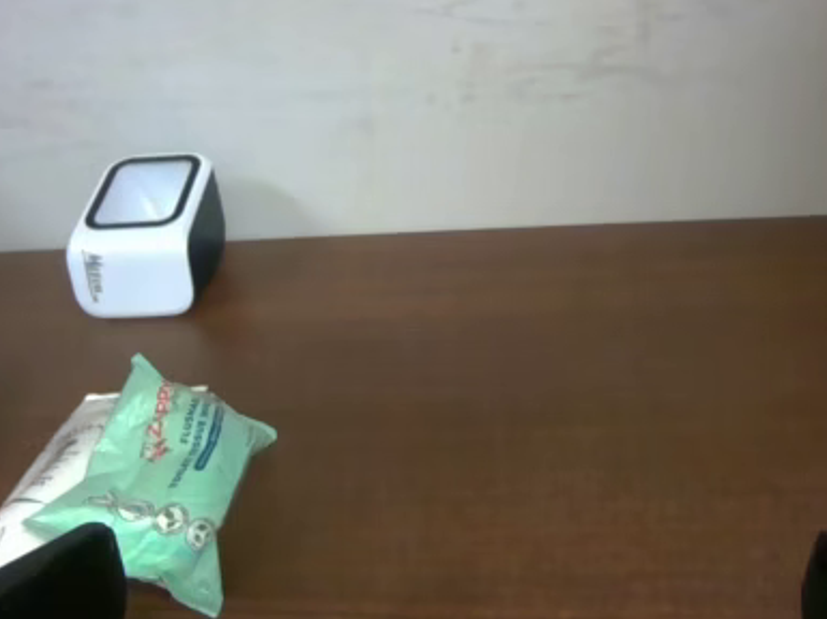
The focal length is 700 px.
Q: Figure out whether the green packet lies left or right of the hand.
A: Left.
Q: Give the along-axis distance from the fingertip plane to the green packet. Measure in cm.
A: 18.8 cm.
